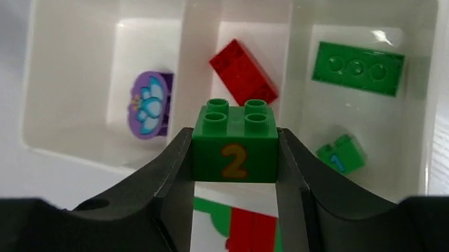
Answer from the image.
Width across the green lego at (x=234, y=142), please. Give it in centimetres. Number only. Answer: 3.1
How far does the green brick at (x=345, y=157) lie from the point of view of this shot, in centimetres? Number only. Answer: 25.5
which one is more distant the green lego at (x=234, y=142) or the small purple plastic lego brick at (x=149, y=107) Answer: small purple plastic lego brick
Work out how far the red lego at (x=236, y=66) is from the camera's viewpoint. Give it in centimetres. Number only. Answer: 30.0
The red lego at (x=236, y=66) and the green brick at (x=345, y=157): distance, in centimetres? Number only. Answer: 11.3
